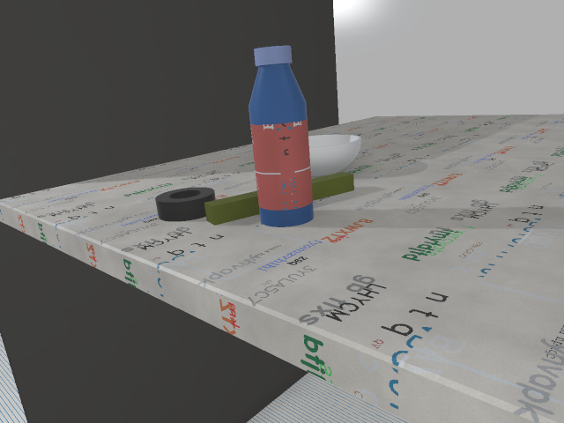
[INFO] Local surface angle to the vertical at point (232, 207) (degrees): 1
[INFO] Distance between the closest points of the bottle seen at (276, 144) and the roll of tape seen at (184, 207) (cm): 6
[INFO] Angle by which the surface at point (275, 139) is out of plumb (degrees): 0
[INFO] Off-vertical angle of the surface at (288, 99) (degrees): 21
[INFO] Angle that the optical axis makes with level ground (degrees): 17
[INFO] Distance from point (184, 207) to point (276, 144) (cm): 12
